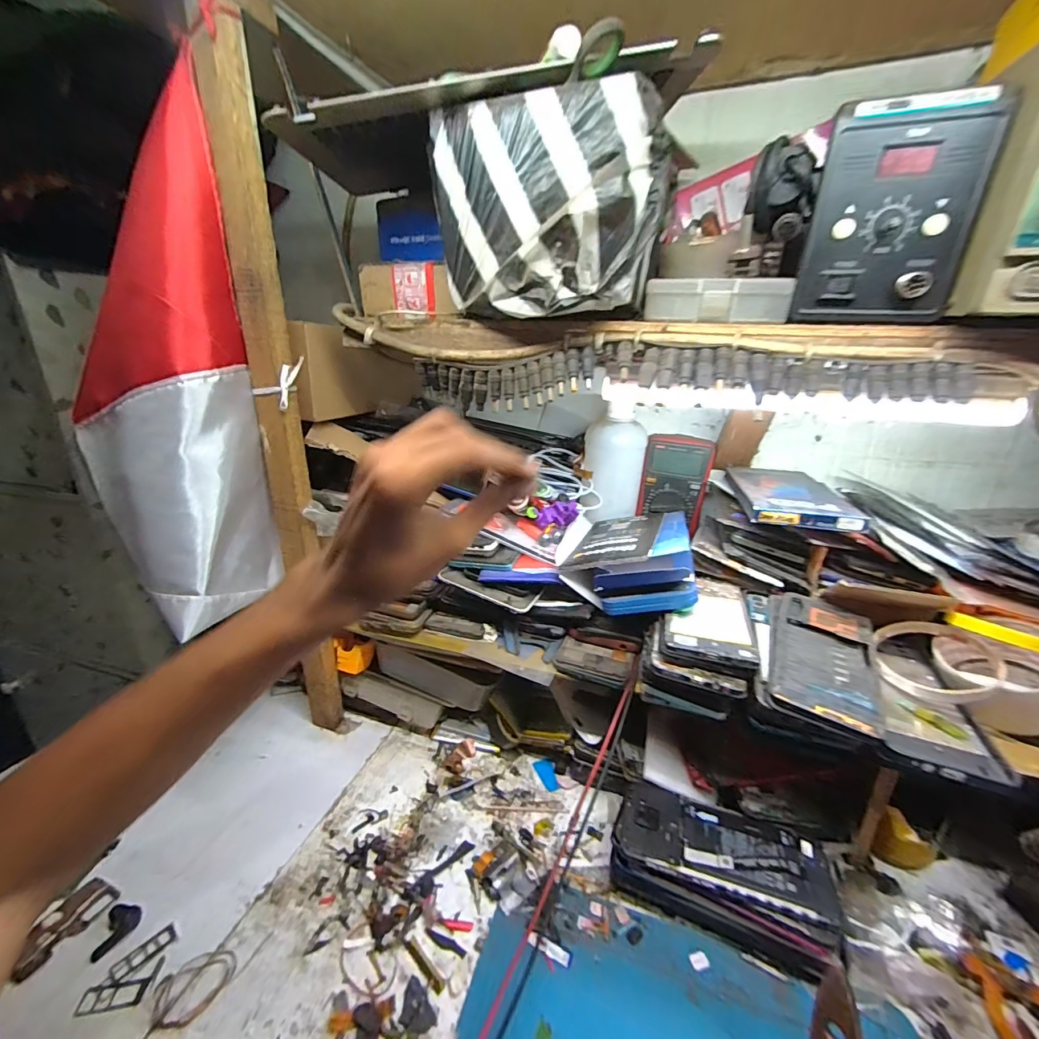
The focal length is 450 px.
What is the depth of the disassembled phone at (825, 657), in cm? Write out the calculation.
Edge pixels: (773, 597), (880, 737)
Physical size parallel to the image plane ≈ 14.8 cm
Size in pixels = √((880 - 773)² + (737 - 597)²) = 176 px
Depth = focal length × physical size / size in pixels = 450 × 14.8 / 176 = 37.8 cm
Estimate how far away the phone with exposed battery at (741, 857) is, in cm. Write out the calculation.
Edge pixels: (617, 816), (839, 897)
Physical size parallel to the image plane ≈ 19.1 cm
Size in pixels = √((839 - 617)² + (897 - 816)²) = 236 px
Depth = focal length × physical size / size in pixels = 450 × 19.1 / 236 = 36.4 cm
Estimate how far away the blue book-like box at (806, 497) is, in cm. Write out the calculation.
Edge pixels: (737, 500), (867, 515)
Physical size parallel to the image plane ≈ 14.6 cm
Size in pixels = √((867 - 737)² + (515 - 500)²) = 131 px
Depth = focal length × physical size / size in pixels = 450 × 14.6 / 131 = 50.2 cm
